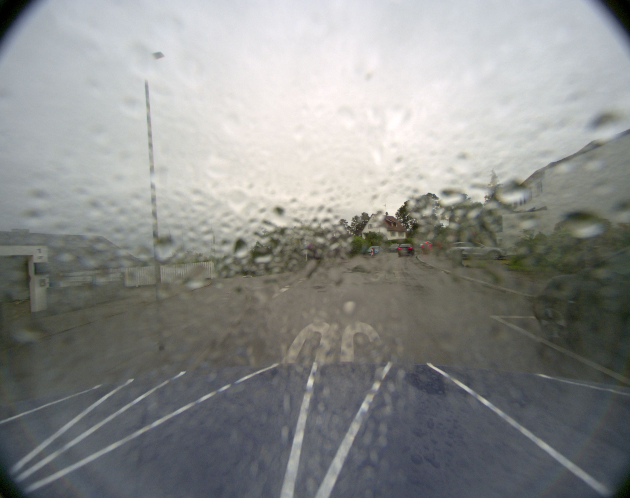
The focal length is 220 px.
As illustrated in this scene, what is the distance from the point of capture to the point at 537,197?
833 inches

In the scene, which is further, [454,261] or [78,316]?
[454,261]

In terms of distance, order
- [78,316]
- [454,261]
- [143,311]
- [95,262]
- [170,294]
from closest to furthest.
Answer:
[143,311]
[78,316]
[170,294]
[454,261]
[95,262]

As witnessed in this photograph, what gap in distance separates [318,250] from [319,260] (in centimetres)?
110

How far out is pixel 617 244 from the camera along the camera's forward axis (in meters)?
4.92

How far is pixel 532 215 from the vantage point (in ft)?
65.7

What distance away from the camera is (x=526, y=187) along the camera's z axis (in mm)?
24168

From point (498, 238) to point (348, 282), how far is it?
21.9 m

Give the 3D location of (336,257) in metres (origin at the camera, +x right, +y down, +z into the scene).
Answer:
(2.26, 0.71, 25.34)

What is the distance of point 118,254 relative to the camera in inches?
682

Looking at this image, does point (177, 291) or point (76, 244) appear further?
point (76, 244)

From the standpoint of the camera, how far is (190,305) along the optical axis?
23.5ft

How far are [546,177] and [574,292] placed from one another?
24965 millimetres

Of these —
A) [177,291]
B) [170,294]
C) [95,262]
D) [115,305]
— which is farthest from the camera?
[95,262]

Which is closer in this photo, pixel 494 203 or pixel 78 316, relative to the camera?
pixel 78 316

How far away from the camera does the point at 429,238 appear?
2603 inches

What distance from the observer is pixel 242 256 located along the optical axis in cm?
7597

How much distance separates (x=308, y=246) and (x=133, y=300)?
47.3 ft

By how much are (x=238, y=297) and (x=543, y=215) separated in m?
26.2

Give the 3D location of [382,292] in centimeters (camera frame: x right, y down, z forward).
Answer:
(243, 149, 811)

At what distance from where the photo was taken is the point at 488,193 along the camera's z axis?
27.5 meters

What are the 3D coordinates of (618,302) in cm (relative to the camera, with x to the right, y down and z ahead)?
(326, 54, 238)

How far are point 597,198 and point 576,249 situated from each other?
15.7m
